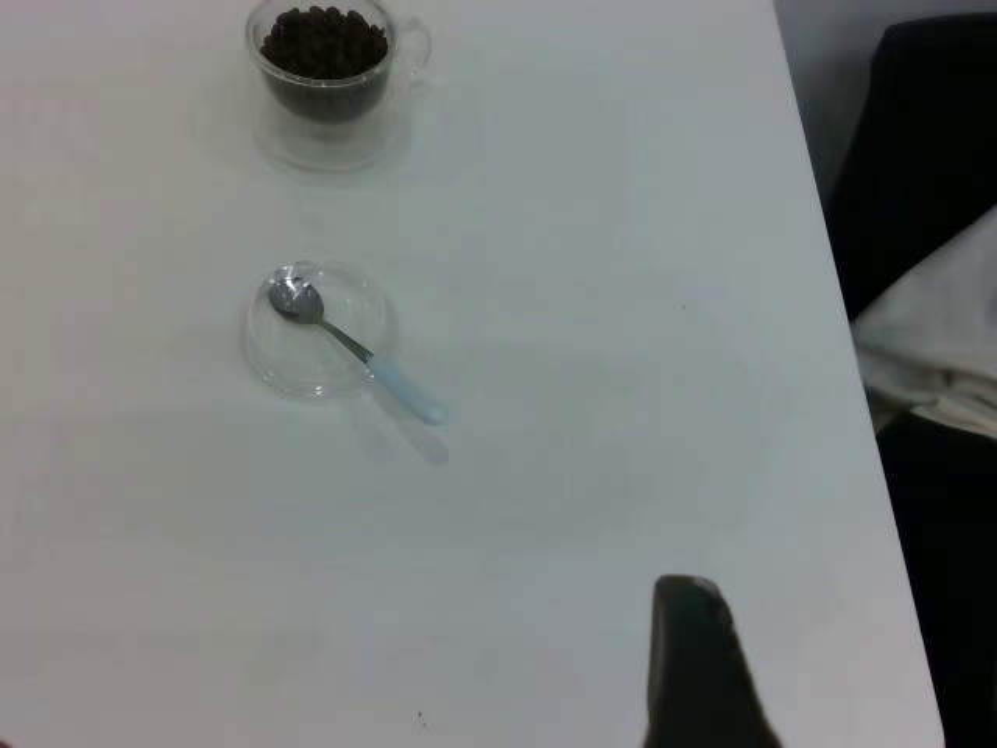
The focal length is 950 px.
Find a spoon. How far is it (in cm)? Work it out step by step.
Location: (296, 299)
Opposite edges: (274, 282), (446, 420)
Apparent size = √((446 − 274)² + (420 − 282)²) = 221 px
Physical size ≈ 12.8 cm
Depth = focal length × physical size ÷ apparent size = 950 × 12.8 ÷ 221 = 55.0 cm
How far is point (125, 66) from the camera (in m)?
0.623
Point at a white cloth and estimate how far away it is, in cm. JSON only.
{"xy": [926, 335], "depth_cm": 75.9}
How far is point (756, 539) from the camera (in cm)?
49.8
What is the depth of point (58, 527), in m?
0.465
